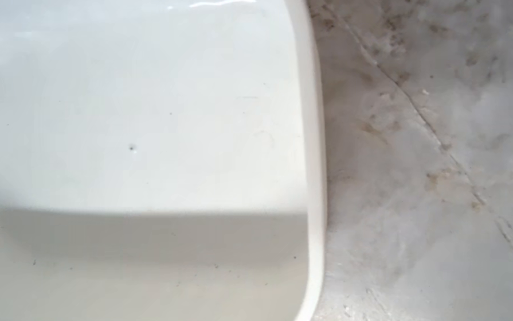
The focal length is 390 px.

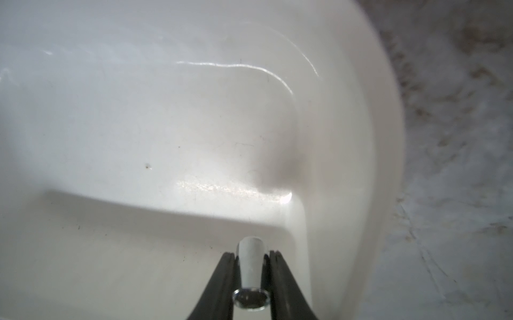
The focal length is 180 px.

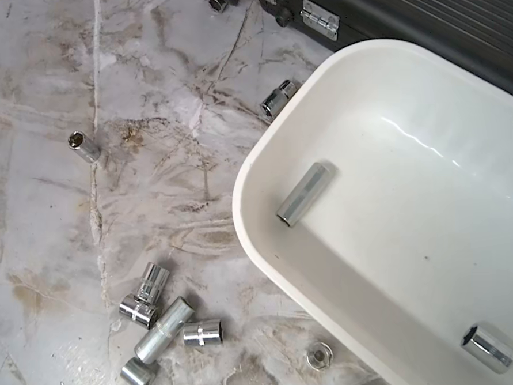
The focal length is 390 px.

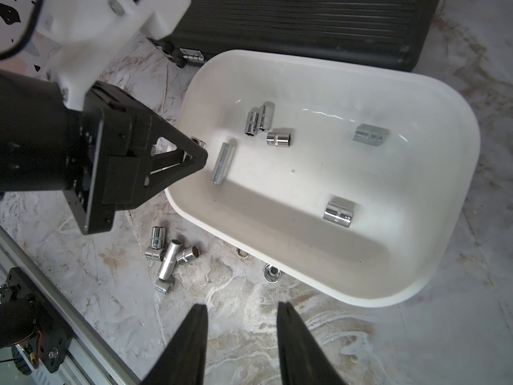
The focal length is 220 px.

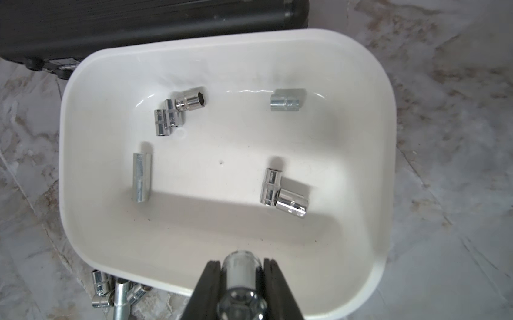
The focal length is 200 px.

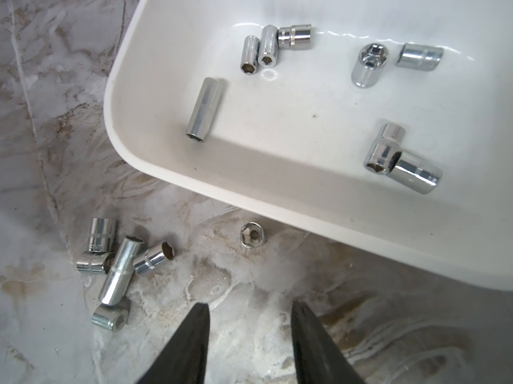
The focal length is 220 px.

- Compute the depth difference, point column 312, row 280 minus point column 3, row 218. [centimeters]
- about -5.8 cm
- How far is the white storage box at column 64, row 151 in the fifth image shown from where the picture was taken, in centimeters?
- about 16.1 cm
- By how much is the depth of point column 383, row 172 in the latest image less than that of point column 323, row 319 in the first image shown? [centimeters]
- 5.8 cm
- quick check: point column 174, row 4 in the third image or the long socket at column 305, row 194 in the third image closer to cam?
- the long socket at column 305, row 194 in the third image
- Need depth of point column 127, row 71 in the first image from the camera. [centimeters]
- about 22.6 cm
